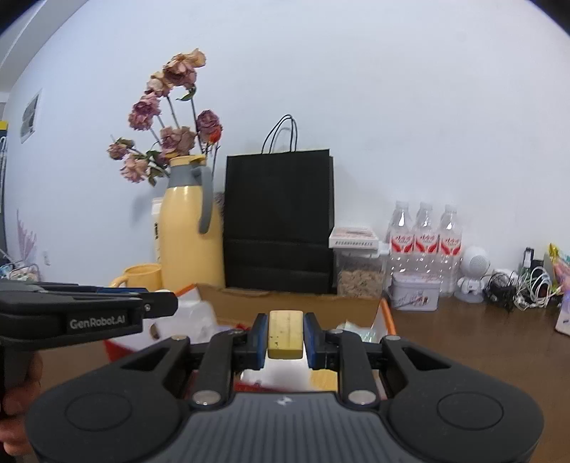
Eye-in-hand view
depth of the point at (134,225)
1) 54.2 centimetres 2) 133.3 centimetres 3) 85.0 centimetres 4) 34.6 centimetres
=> 3) 85.0 centimetres
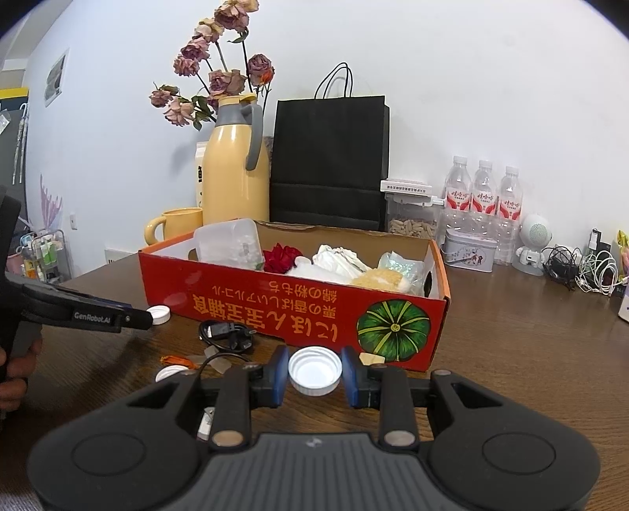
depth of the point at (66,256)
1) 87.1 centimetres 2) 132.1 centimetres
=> 2) 132.1 centimetres
